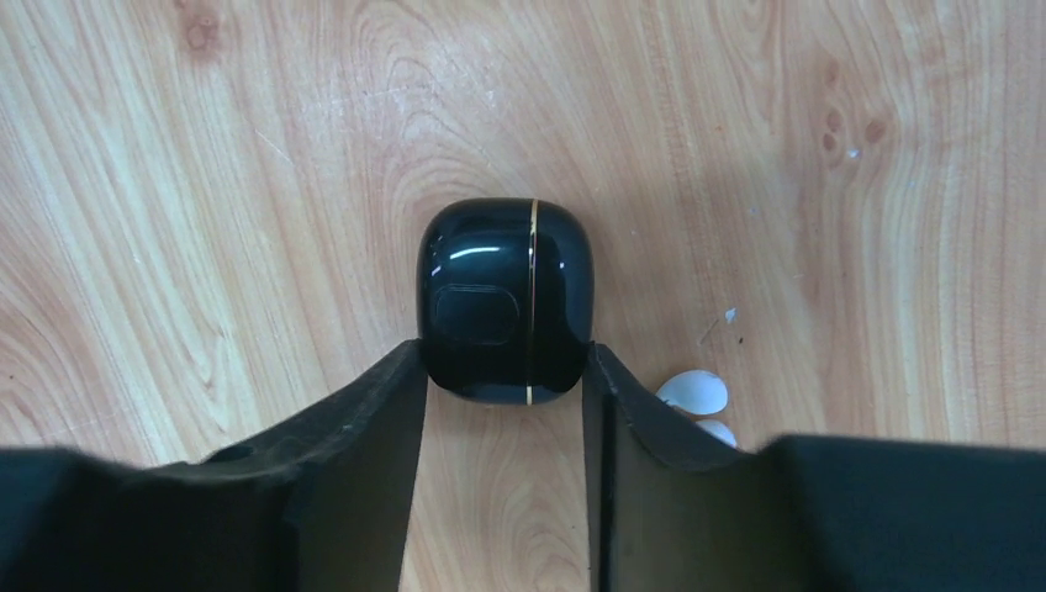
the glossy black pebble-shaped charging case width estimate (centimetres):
4.3
